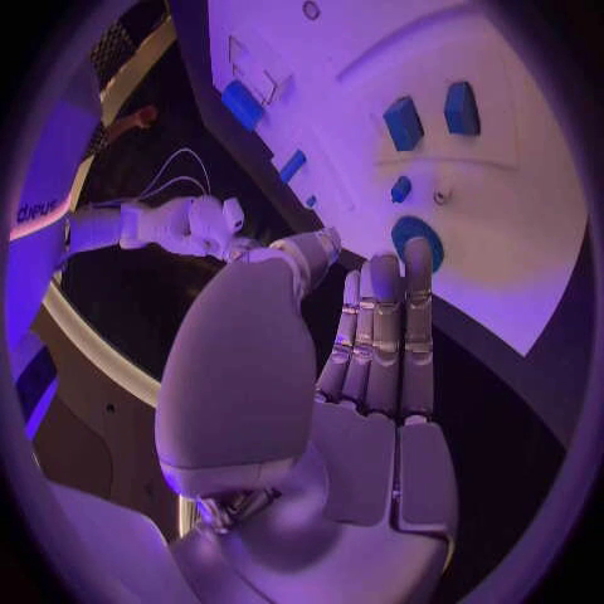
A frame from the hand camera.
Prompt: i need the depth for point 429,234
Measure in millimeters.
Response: I'd say 128 mm.

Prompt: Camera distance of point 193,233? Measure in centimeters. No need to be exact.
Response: About 32 cm.

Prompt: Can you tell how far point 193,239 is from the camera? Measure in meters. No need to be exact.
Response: Its depth is about 0.32 m.

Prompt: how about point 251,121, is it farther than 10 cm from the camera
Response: Yes.

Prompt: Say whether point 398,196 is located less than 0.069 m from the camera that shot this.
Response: No.

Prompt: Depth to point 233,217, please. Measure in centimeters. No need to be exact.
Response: Approximately 31 cm.

